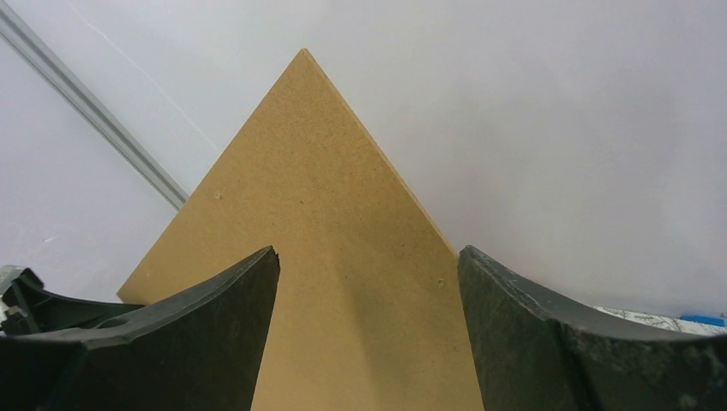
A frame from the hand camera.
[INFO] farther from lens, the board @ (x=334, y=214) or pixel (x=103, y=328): The board @ (x=334, y=214).
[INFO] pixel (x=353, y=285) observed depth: 19cm.
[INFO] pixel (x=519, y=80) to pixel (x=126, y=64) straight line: 51cm.
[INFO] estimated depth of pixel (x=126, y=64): 51cm.
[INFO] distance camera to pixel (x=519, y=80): 30cm.
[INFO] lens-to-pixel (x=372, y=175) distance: 16cm.
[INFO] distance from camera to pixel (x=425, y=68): 32cm.
